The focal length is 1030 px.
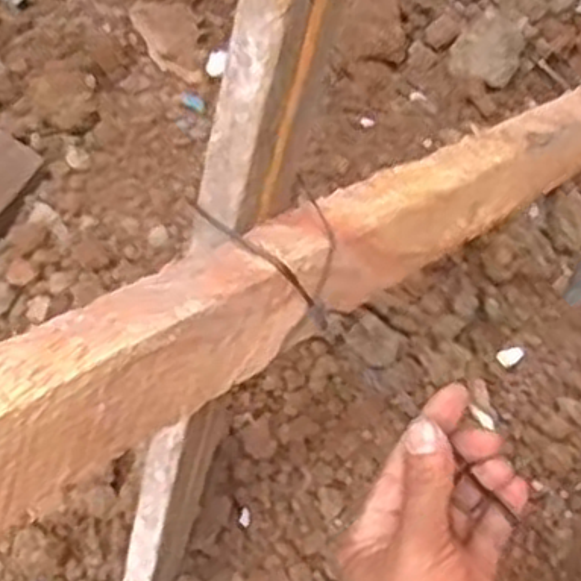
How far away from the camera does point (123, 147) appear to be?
0.811m

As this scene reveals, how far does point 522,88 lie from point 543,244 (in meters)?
0.170

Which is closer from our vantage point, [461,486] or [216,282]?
[216,282]

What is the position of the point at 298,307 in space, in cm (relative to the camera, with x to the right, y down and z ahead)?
(0.3, 0.8, 44.4)

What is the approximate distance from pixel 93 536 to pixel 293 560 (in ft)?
0.436

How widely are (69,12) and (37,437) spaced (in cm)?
61.8

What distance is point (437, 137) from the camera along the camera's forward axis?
811mm

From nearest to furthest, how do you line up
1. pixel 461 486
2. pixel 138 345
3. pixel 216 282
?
pixel 138 345 < pixel 216 282 < pixel 461 486

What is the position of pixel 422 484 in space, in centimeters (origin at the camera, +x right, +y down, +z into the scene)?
(5.7, 8.4, 44.2)

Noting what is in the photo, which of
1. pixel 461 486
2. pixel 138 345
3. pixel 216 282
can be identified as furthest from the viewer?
pixel 461 486

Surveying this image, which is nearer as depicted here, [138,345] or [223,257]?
[138,345]

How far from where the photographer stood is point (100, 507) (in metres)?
0.671

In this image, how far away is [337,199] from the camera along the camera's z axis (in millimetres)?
488

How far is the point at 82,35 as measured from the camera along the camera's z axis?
2.767ft

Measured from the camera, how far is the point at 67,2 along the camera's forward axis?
87.0 centimetres

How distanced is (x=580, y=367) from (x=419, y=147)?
0.217 metres

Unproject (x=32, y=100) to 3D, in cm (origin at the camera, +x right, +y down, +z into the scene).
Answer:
(-20.2, -14.7, 82.6)

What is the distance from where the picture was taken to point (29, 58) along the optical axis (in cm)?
84.3

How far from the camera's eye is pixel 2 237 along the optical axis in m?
0.763

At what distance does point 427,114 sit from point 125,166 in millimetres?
239

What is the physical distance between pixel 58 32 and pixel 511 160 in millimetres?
416

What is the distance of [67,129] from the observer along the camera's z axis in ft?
2.656
